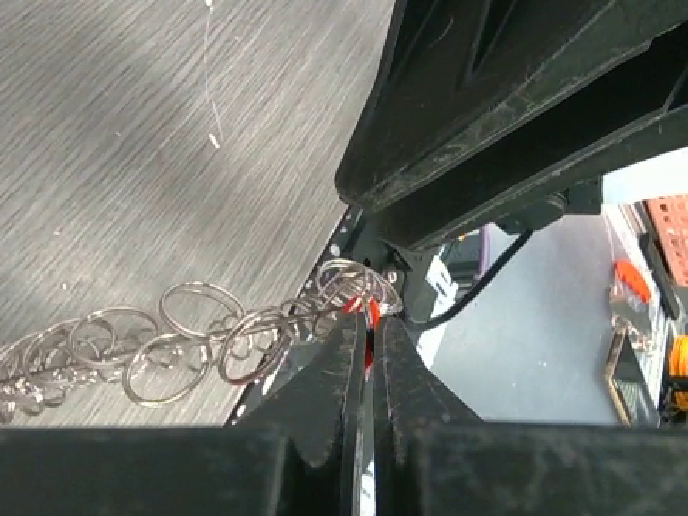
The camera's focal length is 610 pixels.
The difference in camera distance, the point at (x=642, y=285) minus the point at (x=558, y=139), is 65.8 centimetres.
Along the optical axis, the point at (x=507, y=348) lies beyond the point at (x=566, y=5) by 42.3 centimetres.
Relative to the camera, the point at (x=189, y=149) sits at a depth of 32.0 centimetres.
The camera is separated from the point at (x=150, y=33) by 31.1 centimetres.
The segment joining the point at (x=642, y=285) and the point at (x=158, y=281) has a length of 69.2 centimetres.
